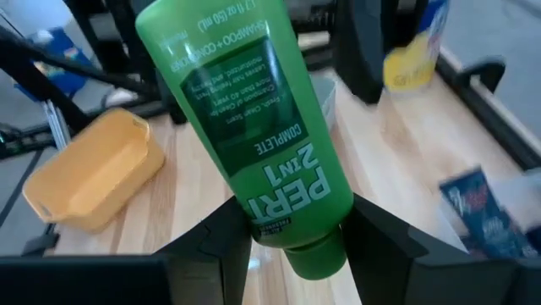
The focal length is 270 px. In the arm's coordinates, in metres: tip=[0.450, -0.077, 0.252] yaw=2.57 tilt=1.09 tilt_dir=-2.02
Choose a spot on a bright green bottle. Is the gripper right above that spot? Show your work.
Bright green bottle: pixel (254, 127)
Spot straight below the gripper: (297, 200)
Gap right in the image: about -0.004 m
Gap up in the image: about -0.004 m
Image right, in the arm's axes = (cos(yaw), sin(yaw)) = (cos(2.57), sin(2.57)) = (-0.841, 0.541)
Image up, in the arm's axes = (-sin(yaw), cos(yaw)) = (-0.541, -0.841)
Move = gap right * image right + gap up * image up = -0.004 * (-0.841, 0.541) + (-0.004) * (-0.541, -0.841) = (0.006, 0.001) m
Target = tip + move = (0.450, -0.077) + (0.006, 0.001) = (0.456, -0.076) m
Distance to move = sqrt(0.006^2 + 0.001^2) = 0.006 m
Lined up (within 0.02 m)? 0.006 < 0.02, so yes
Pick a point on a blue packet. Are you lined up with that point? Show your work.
Blue packet: pixel (473, 203)
Spot straight below the gripper: (297, 200)
Gap right in the image: about 0.154 m
Gap up in the image: about 0.084 m
Image right, in the arm's axes = (cos(yaw), sin(yaw)) = (cos(2.57), sin(2.57)) = (-0.841, 0.541)
Image up, in the arm's axes = (-sin(yaw), cos(yaw)) = (-0.541, -0.841)
Move = gap right * image right + gap up * image up = 0.154 * (-0.841, 0.541) + 0.084 * (-0.541, -0.841) = (-0.175, 0.013) m
Target = tip + move = (0.450, -0.077) + (-0.175, 0.013) = (0.275, -0.064) m
Distance to move = sqrt((-0.175)^2 + 0.013^2) = 0.175 m
Lined up (within 0.02 m)? 0.175 >= 0.02, so no
